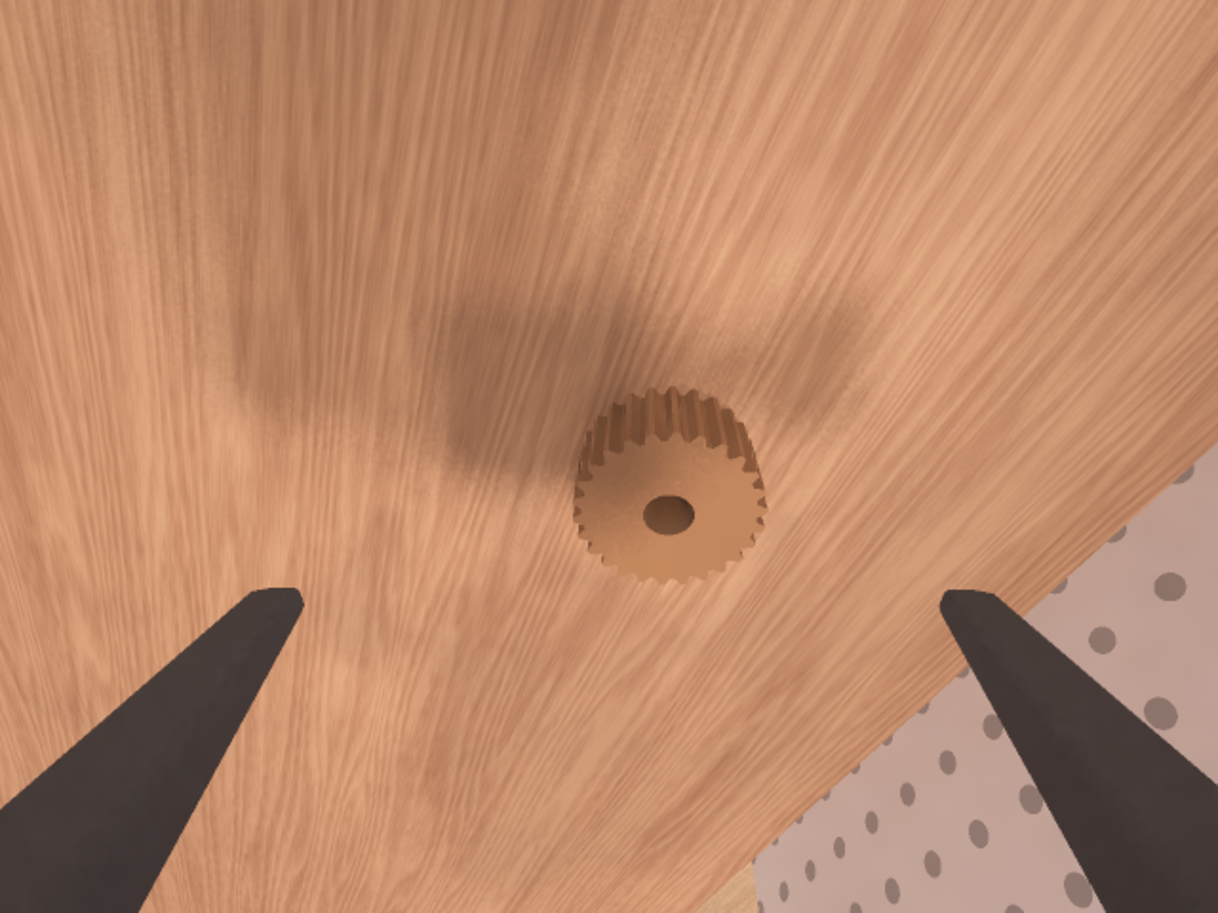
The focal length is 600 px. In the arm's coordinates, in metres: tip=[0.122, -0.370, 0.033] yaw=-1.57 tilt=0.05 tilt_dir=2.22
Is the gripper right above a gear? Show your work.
Gear: pixel (668, 466)
Spot straight below the gripper: (626, 451)
Gap right in the picture ≈ 0.009 m
Gap up in the picture ≈ -0.004 m
Picture right, in the arm's axes = (cos(yaw), sin(yaw)) = (cos(-1.57), sin(-1.57)) = (0.001, -1.000)
Picture up, in the arm's axes = (-sin(yaw), cos(yaw)) = (1.000, 0.001)
Move = gap right × picture right + gap up × picture up = 0.009 × (0.001, -1.000) + (-0.004) × (1.000, 0.001) = (-0.004, -0.009) m
New position = tip + move = (0.122, -0.370) + (-0.004, -0.009) = (0.118, -0.379) m
Length of the move = √((-0.004)² + (-0.009)²) = 0.010 m
Lined up (within 0.02 m)? 0.010 < 0.02, so yes
